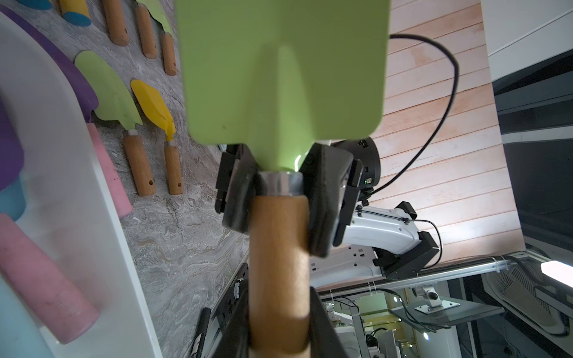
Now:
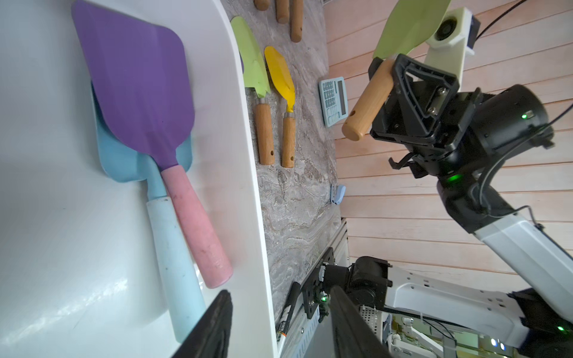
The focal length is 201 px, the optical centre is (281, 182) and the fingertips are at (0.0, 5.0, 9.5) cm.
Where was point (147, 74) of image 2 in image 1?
out of view
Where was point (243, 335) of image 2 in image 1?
out of view
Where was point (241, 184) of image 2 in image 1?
[99, 222]
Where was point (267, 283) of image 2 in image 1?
[146, 319]
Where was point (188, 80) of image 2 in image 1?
[9, 121]
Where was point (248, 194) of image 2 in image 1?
[108, 231]
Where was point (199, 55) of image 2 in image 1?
[21, 96]
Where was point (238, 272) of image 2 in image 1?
[106, 315]
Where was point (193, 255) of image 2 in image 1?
[34, 311]
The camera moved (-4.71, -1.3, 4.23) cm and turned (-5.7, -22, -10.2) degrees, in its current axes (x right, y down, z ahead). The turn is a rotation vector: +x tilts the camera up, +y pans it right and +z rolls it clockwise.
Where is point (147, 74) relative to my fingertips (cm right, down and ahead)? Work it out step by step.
Same point in image 1: out of view, so can't triangulate
Estimated depth ~ 14.9 cm
Right of the camera ~ -9.9 cm
Down from the camera ~ -7.6 cm
From the fingertips = (right, down, depth) - fingertips = (-9.9, -7.6, 14.9) - (0.0, 5.0, 9.5) = (-9.9, -12.6, 5.4) cm
Between the fingers? no
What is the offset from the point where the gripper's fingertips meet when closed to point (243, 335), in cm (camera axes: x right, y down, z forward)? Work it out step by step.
Same point in image 1: out of view, so can't triangulate
Estimated depth ~ 19.1 cm
Right of the camera ~ -3.6 cm
Down from the camera ~ 13.6 cm
From the fingertips = (right, down, depth) - fingertips = (-3.6, 13.6, 19.1) - (0.0, 5.0, 9.5) = (-3.6, 8.6, 9.6) cm
Between the fingers? no
